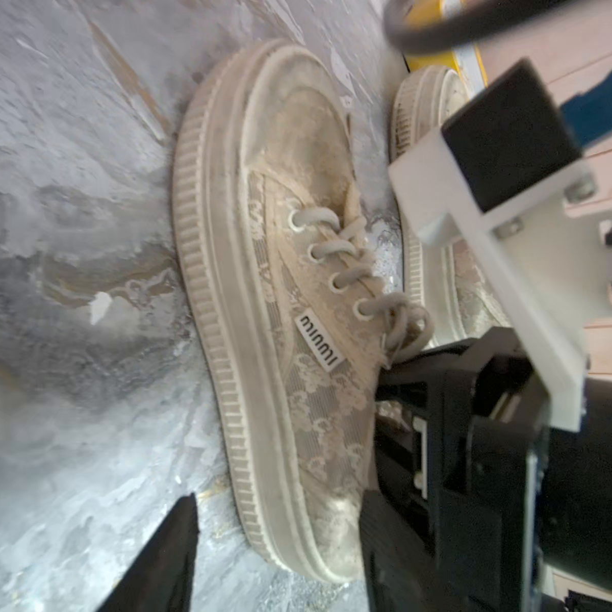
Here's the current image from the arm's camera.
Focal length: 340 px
In the approach direction, what's the distance between the fingertips and the shoe located at (276, 296)? About 6.5 centimeters along the axis.
What planar move lines the claw up with the shoe located at (276, 296), no forward motion? Adjust 0.1 centimeters to the left and 3.0 centimeters up.
